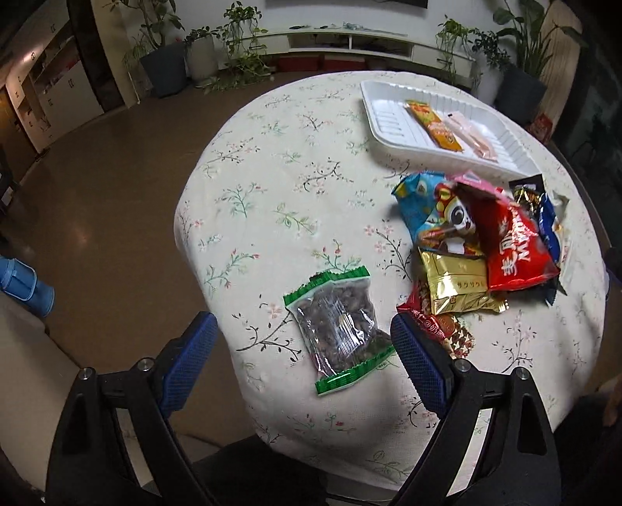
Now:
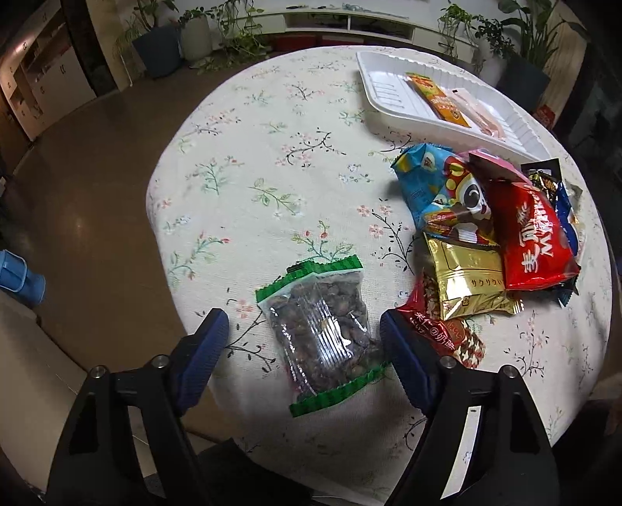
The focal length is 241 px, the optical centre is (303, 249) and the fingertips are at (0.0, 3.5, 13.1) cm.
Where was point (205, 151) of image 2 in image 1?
[230, 177]
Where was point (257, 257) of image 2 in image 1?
[283, 269]
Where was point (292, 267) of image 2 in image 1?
[313, 277]
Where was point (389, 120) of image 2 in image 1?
[390, 150]
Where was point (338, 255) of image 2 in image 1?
[349, 267]
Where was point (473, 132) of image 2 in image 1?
[464, 157]
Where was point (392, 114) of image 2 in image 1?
[392, 145]
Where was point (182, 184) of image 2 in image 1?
[212, 206]
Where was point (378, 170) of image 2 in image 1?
[381, 195]
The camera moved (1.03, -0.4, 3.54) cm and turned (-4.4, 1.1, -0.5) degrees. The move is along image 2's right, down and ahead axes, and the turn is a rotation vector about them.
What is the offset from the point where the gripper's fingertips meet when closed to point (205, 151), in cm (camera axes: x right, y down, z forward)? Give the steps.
Match in image 1: (230, 177)
Lens distortion: too large to triangulate
Depth ≈ 20.5 cm
Right of the camera ≈ -9.5 cm
Down from the camera ≈ -9.5 cm
From the fingertips = (right, down, depth) − fingertips = (-9.5, -9.5, 20.5) − (0.0, 3.5, 13.1) = (-9.5, -13.0, 7.4) cm
Between the fingers? no
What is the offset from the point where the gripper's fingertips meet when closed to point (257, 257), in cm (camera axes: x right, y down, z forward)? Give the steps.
Match in image 1: (283, 269)
Lens distortion: small
Without the rotation = (283, 269) rotated by (4.4, -1.1, 0.5) degrees = (278, 250)
Disparity in x = 278 − 257 = 21 px
Pixels from centre = 278 − 303 = -25 px
Depth = (focal length × move right − pixels from centre × move ahead) / disparity = (241 × 1.03 − (-25) × 3.54) / 21 = (248.23 − (-88.5)) / 21 = 336.73 / 21 = 16.0 cm
Right of the camera = (x − centre x) × depth / focal length = (257 − 303) × 16.0 / 241 = -3.1 cm
Down from the camera = (y − centre y) × depth / focal length = (257 − 249) × 16.0 / 241 = 0.5 cm
From the fingertips = (right, down, depth) − fingertips = (-3.1, 0.5, 16.0) − (0.0, 3.5, 13.1) = (-3.1, -3.0, 2.9) cm
Between the fingers? no
